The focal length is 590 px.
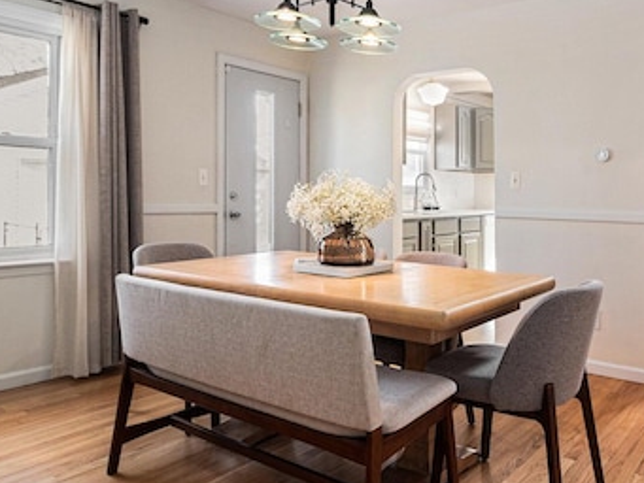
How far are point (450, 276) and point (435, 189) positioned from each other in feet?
14.1

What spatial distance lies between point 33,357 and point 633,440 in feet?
10.6

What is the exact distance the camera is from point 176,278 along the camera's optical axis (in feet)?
8.46

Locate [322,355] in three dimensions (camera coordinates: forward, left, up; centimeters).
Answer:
(163, -1, -30)

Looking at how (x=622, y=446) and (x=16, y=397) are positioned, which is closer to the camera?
(x=622, y=446)

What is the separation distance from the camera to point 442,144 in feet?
20.7

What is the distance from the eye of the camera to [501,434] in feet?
8.79

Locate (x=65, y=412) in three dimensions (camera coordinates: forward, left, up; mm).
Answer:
(3270, 1235, -835)

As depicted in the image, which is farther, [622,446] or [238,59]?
[238,59]

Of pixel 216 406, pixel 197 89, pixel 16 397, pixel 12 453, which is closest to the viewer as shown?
pixel 216 406

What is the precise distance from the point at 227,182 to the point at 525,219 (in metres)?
2.18

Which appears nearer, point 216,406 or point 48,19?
point 216,406

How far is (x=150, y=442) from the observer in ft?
9.29

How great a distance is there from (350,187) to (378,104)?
2321 millimetres

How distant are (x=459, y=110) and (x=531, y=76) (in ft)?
8.50

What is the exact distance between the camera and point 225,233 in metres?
4.57

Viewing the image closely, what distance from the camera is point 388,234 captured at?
4663 mm

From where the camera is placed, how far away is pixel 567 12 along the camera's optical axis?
11.4ft

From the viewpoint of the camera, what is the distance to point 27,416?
3.24 metres

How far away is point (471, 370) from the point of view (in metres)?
2.02

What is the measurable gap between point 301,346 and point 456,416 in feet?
5.27

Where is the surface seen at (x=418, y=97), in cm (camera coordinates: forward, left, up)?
(606, -101, 151)

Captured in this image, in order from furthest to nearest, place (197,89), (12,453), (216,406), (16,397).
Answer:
(197,89), (16,397), (12,453), (216,406)
